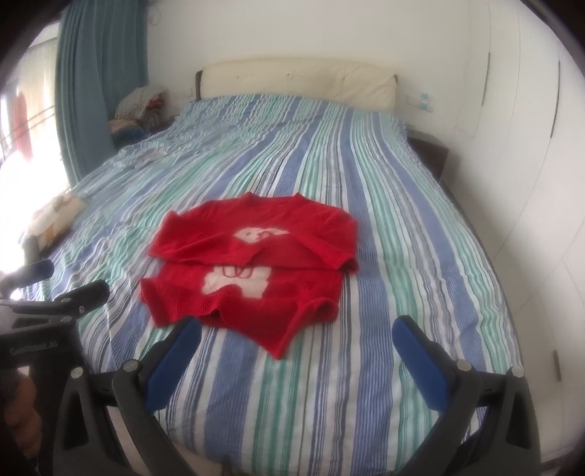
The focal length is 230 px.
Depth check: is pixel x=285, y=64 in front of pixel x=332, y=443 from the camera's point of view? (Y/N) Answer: N
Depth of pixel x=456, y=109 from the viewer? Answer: 129.5 centimetres
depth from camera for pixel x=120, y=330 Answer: 28.7 centimetres
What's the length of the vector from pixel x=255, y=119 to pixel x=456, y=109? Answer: 171.4 centimetres
